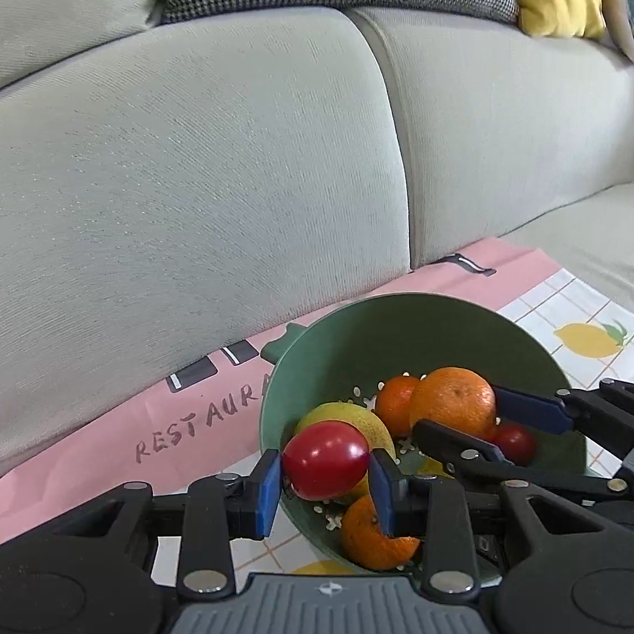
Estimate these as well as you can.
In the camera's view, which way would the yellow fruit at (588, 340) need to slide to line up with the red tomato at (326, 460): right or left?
left
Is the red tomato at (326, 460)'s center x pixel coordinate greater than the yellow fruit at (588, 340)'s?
no
